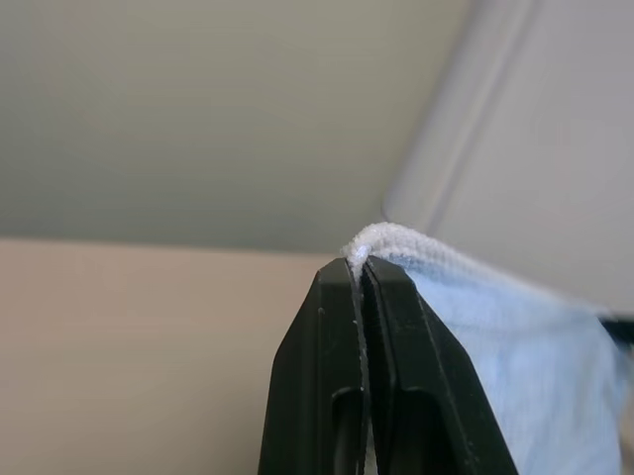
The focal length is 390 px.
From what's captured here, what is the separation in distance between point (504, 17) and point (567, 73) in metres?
0.192

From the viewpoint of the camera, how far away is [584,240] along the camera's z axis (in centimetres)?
82.0

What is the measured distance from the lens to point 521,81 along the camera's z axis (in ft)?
2.853

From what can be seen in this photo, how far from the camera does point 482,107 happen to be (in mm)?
941

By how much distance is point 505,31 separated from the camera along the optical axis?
86.7 centimetres

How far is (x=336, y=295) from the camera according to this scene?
0.245 ft

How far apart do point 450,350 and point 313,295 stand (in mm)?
27

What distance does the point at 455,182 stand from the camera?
1.017m

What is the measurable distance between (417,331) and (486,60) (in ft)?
3.347

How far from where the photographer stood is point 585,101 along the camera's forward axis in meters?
0.796

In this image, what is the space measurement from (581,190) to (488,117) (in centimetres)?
26.8

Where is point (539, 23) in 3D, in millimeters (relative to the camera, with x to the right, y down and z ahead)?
(474, -462, 822)

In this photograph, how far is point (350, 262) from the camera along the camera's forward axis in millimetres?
94

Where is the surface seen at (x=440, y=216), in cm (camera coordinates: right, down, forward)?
(33.0, -6.2, 104.7)

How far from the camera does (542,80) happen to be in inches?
33.17

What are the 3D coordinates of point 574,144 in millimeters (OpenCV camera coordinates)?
(548, -202, 824)
